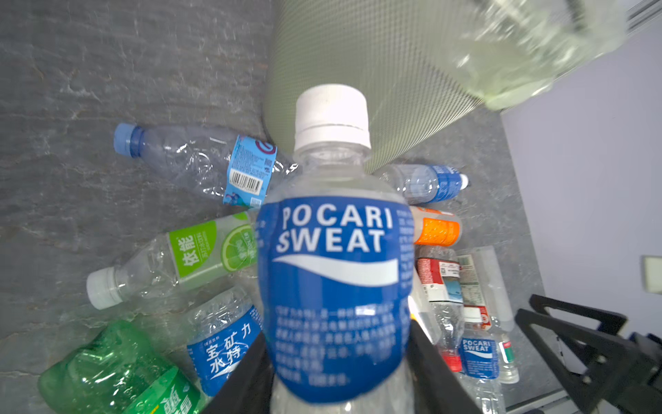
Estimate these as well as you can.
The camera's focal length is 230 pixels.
Compare point (352,154) with point (80,203): which one is closer to the camera? Answer in JSON.
Answer:
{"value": "point (352,154)"}
How long would a straight line from point (191,286) to point (253,377) be (metres)? Answer in JSON.
Answer:
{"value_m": 0.194}
How far away does point (107,269) sit from the point where this was shot (metres)? Answer in JSON.
Answer:
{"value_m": 0.208}
Estimate the distance between the camera and point (99,49). Report lengths in metres. Answer in JSON.
Answer:
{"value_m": 0.287}
